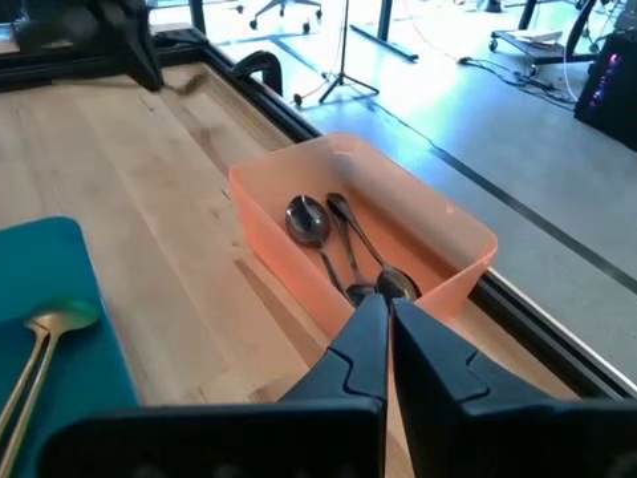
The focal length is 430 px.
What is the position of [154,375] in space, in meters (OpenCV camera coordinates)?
(-0.106, 0.089, 0.288)

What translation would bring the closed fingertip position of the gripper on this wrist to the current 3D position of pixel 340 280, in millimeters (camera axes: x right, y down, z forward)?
(-2, 16, 244)

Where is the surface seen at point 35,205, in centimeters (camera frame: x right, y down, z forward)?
(-25.4, -3.0, 40.7)

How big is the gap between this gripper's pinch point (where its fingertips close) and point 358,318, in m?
0.02

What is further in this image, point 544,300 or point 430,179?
point 430,179

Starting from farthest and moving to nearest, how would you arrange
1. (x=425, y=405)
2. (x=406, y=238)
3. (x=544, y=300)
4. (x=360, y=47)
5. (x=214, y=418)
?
1. (x=360, y=47)
2. (x=544, y=300)
3. (x=406, y=238)
4. (x=425, y=405)
5. (x=214, y=418)

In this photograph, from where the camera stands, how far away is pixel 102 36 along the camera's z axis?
0.41m

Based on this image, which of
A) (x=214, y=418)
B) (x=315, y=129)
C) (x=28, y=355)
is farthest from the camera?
(x=315, y=129)

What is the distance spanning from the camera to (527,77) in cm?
292.2

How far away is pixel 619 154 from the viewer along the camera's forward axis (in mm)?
2234

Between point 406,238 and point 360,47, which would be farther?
point 360,47

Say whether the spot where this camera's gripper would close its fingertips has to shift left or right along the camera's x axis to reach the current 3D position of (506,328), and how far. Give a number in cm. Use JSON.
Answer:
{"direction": "right", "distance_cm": 12.5}

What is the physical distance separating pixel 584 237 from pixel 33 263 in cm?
193.8

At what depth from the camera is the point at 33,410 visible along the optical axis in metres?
0.27

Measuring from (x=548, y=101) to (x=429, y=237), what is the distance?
9.331 ft

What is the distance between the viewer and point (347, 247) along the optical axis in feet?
1.23

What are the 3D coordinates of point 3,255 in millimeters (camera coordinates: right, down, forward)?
(-199, 11, 288)

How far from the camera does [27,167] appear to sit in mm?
447

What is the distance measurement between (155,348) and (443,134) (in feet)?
7.31

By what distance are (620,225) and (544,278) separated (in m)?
0.59

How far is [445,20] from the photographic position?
148.28 inches

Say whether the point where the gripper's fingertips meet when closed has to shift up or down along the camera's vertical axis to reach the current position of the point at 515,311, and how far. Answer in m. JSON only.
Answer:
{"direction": "down", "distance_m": 0.037}

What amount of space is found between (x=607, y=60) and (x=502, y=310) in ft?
8.99

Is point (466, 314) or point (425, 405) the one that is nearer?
point (425, 405)

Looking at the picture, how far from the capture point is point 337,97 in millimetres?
2544

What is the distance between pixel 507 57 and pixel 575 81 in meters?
0.55

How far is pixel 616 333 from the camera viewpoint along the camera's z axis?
136.9 cm
